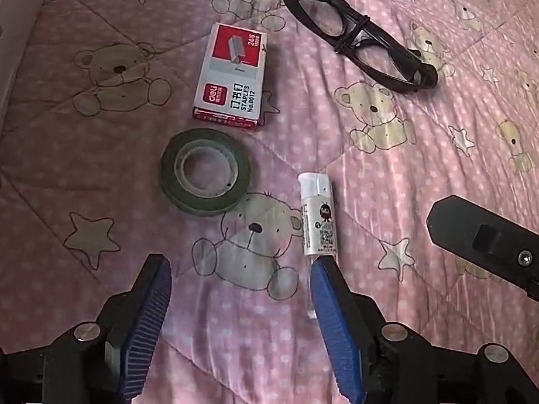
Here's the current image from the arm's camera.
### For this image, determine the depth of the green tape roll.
0.186 metres

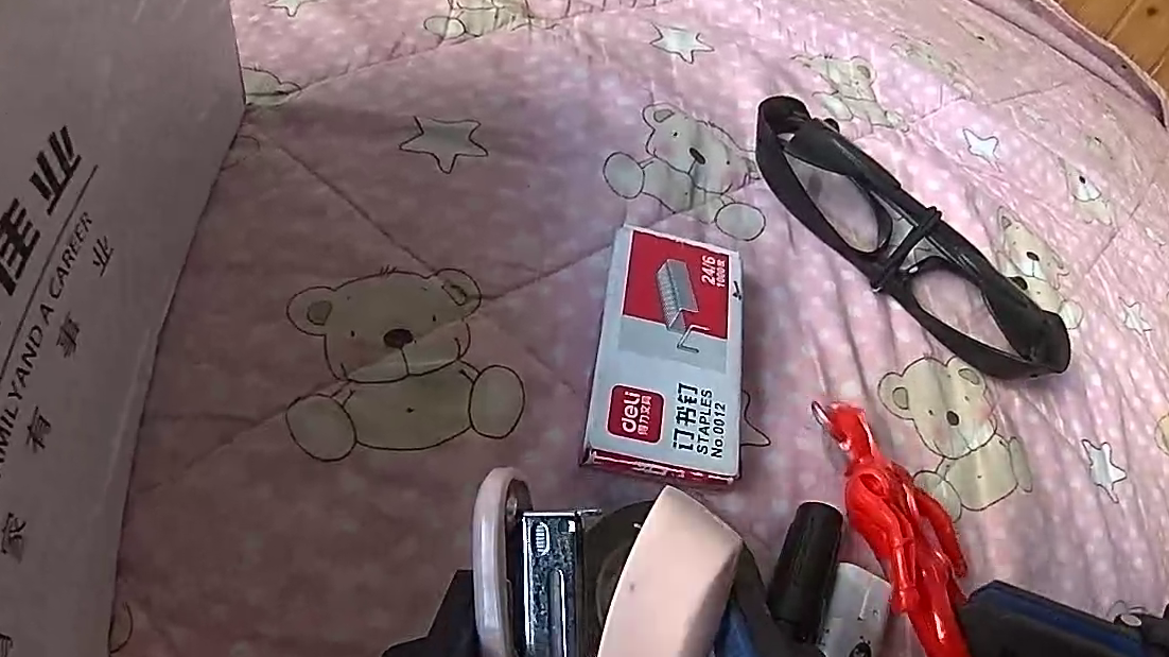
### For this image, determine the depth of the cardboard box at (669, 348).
0.164 metres

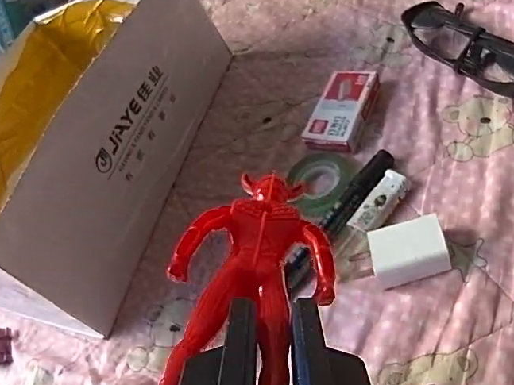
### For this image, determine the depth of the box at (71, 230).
0.307 metres

